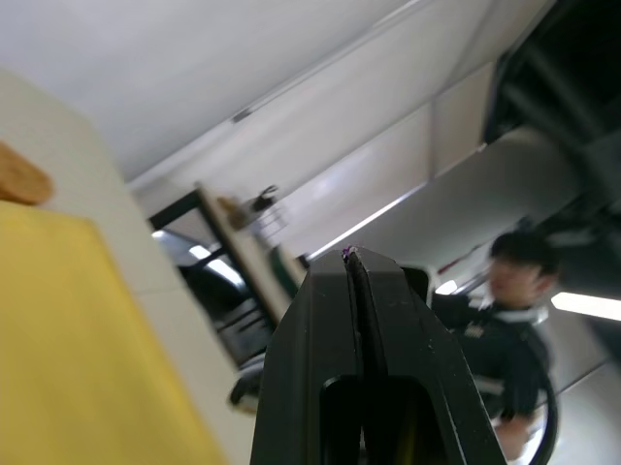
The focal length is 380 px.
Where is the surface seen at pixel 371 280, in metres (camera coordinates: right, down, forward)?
(0.012, 0.009, 0.074)

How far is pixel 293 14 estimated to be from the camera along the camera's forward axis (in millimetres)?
1018

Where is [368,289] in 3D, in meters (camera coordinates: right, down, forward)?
(0.011, 0.011, 0.073)

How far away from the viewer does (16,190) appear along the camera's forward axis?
36.9cm

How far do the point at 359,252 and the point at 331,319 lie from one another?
0.03m

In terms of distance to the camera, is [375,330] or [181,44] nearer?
[375,330]

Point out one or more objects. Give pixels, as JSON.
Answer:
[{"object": "person", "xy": [514, 292]}]

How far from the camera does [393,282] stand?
2.89 inches

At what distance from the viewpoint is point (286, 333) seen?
6.7 cm

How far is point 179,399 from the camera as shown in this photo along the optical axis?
16.80 inches

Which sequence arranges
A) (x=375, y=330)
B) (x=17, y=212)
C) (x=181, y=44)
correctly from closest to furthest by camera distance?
(x=375, y=330)
(x=17, y=212)
(x=181, y=44)

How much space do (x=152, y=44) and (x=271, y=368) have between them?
0.95 meters

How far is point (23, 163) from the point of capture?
409mm

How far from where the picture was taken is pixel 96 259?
1.453ft

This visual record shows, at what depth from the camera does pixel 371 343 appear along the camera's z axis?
63 mm

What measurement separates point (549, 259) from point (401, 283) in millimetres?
1076

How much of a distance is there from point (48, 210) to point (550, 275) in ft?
3.51
